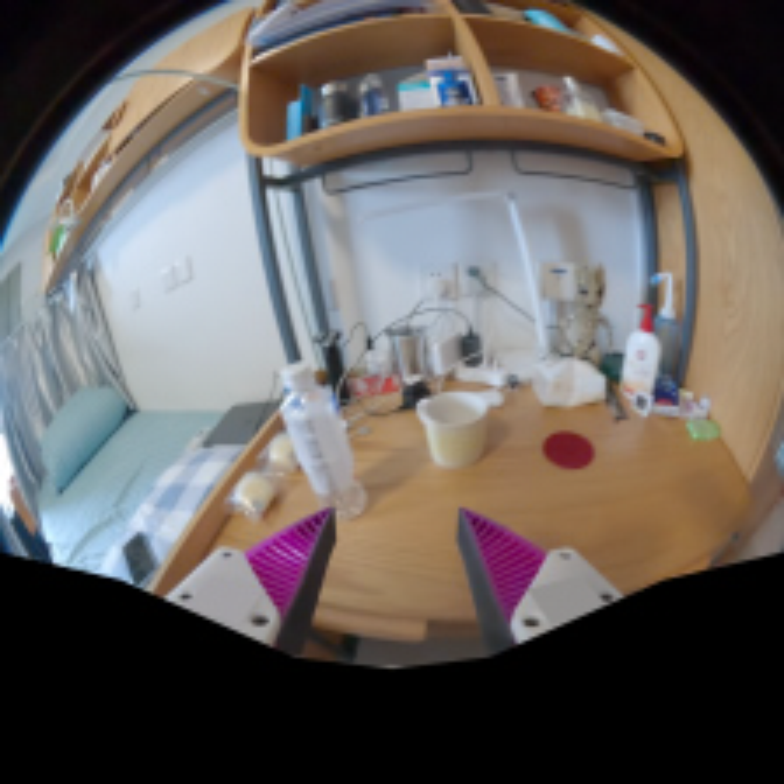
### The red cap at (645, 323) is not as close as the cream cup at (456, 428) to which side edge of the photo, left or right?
left

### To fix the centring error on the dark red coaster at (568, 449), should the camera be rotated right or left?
right

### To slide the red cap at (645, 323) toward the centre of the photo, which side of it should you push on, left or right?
right

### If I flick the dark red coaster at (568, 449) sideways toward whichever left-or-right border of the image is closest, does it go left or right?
right

